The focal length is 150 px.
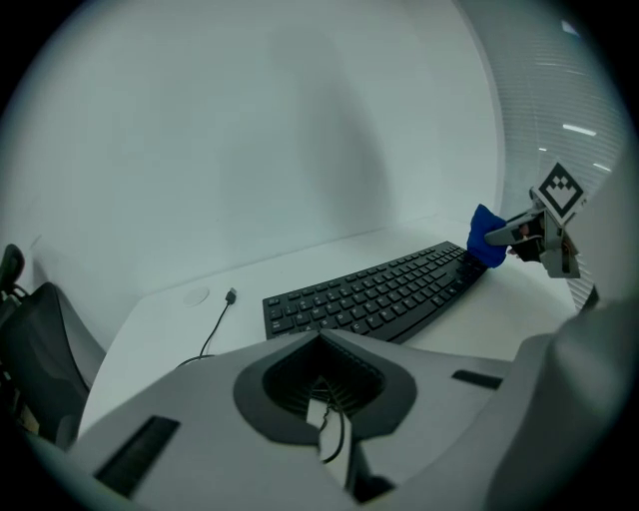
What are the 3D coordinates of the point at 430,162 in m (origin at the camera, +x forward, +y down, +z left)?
(0.501, -0.402, -0.471)

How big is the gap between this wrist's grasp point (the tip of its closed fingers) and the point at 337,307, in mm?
88

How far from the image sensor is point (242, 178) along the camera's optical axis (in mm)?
288

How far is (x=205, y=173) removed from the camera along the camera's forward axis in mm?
248

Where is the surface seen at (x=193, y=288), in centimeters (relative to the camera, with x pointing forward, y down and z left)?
(29.2, 8.0, 30.5)

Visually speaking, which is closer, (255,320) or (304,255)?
(255,320)

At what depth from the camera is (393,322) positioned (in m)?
0.17

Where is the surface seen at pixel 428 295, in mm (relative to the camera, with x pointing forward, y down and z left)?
(191, 60, -159)

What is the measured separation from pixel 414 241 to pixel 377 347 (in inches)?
16.81

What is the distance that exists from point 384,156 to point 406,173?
0.12 metres

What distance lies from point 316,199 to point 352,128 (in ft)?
0.75

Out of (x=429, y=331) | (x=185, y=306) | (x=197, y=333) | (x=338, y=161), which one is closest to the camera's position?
(x=429, y=331)

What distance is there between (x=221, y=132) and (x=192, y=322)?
38.0cm

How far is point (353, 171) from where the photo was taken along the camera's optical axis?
1.270 feet

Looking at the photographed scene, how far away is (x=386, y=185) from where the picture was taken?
1.464ft

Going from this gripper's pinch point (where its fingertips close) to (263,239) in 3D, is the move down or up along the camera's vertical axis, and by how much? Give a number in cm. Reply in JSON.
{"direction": "up", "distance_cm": 9.4}

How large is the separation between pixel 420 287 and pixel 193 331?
15.07 inches

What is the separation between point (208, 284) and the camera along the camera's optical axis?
0.30m

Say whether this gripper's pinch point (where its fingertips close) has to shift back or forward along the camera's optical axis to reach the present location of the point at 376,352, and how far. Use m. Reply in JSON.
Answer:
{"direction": "back", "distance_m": 0.044}

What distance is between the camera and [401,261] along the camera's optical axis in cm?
27.1

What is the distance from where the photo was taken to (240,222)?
320 mm

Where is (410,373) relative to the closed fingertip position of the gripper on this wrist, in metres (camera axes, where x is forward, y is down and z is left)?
(-0.061, -0.003, -0.030)

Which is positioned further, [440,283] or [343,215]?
[343,215]

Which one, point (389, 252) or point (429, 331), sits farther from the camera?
point (389, 252)

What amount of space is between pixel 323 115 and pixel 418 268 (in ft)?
1.36

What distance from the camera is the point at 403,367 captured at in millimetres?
52

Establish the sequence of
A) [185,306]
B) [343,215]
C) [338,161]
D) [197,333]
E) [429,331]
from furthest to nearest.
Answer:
1. [343,215]
2. [338,161]
3. [185,306]
4. [197,333]
5. [429,331]
